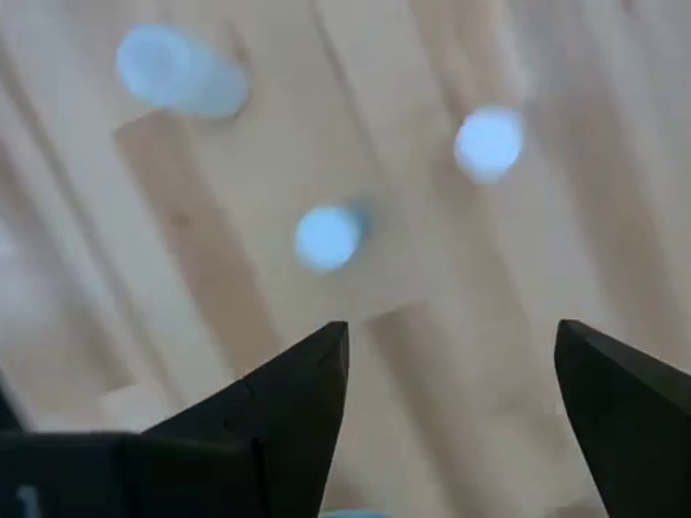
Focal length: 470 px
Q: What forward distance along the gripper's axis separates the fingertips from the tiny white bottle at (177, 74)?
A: ~0.119 m
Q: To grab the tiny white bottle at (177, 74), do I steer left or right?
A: Left
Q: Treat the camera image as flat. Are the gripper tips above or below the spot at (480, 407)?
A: Above
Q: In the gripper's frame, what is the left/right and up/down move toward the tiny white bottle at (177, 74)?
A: Left: 0.111 m; up: 0.061 m
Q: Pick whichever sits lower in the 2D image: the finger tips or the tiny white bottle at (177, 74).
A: The finger tips
